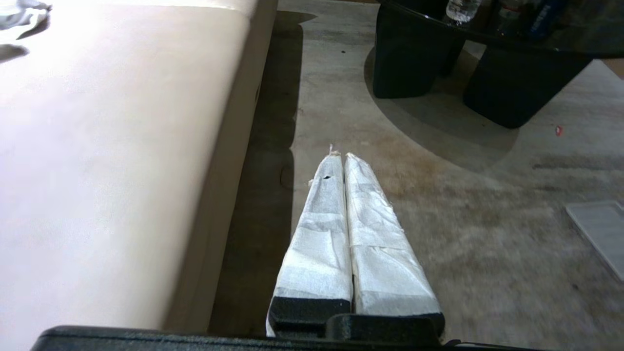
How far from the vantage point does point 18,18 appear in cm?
56.4

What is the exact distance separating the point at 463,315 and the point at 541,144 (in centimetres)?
75.0

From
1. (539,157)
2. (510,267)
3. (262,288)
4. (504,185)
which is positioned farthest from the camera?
(539,157)

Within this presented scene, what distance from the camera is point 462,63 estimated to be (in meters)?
1.442

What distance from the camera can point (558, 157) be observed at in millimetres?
1079

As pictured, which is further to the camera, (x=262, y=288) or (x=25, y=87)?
(x=262, y=288)

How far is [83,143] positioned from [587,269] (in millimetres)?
1121

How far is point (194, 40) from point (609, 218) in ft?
3.959

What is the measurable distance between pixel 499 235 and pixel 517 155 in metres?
0.365

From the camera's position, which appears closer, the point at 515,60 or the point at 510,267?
the point at 510,267

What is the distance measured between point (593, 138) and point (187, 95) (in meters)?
1.400

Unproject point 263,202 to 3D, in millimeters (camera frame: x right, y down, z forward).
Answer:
(-138, 61, 897)

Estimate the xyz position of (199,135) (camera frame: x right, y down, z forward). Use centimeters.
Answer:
(-15.6, -6.2, 43.9)

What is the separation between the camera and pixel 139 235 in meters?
0.323

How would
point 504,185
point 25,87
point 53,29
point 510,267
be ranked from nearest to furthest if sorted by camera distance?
point 25,87 → point 53,29 → point 510,267 → point 504,185

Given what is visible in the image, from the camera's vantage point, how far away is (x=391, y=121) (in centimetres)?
115.7

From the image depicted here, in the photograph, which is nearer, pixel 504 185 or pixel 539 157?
pixel 504 185

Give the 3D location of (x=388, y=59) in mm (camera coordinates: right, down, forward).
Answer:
(267, -426, 1109)

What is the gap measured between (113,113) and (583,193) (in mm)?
1255

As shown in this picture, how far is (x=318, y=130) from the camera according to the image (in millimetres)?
1104

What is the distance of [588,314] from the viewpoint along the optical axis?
746 mm

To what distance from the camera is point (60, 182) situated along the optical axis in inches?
13.81

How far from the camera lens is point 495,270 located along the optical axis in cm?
80.0
